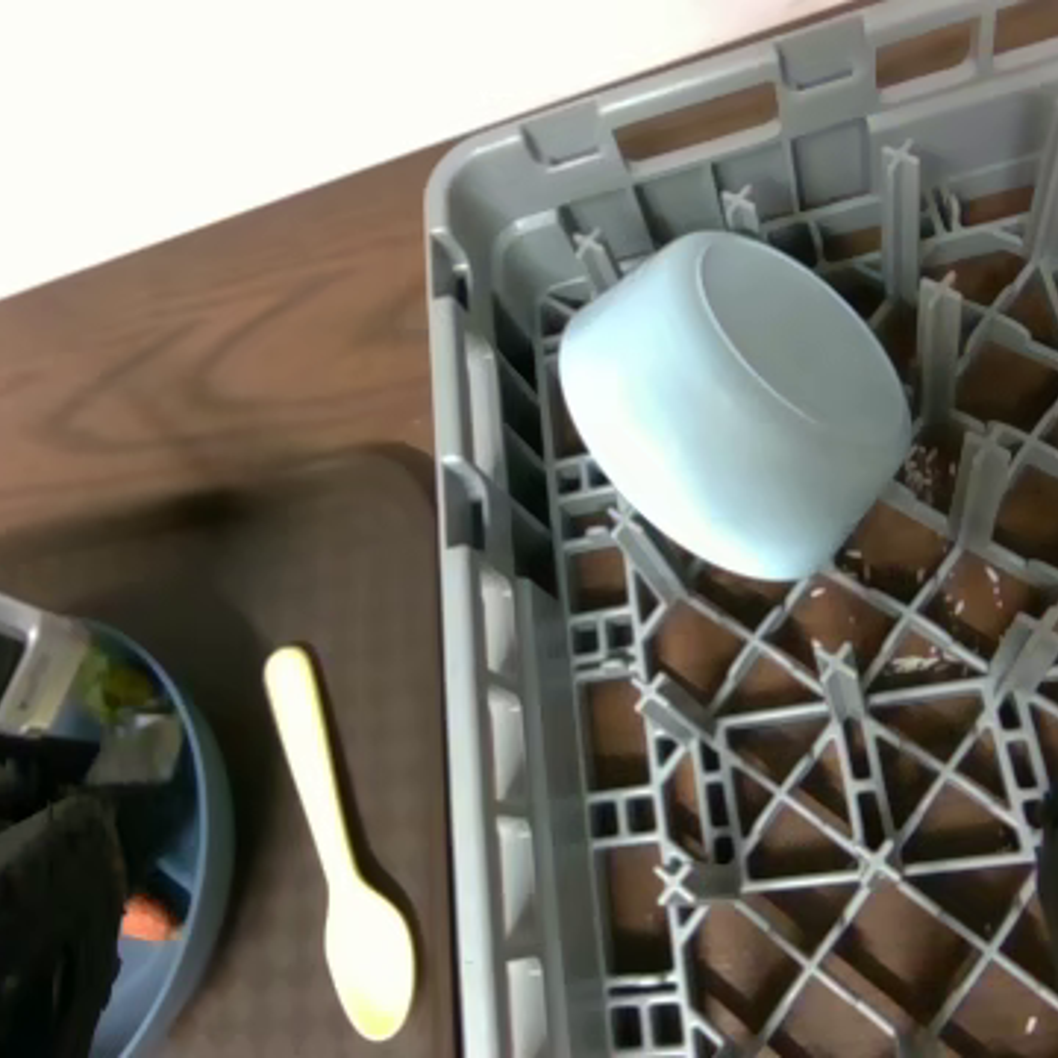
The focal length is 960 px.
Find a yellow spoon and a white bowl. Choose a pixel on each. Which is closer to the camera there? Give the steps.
Yellow spoon: at (365, 936), depth: about 35.5 cm
White bowl: at (736, 401), depth: about 28.2 cm
Depths: 28.2 < 35.5
Closer: white bowl
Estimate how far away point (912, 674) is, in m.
0.33
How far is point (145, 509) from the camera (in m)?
0.48
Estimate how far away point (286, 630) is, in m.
0.42
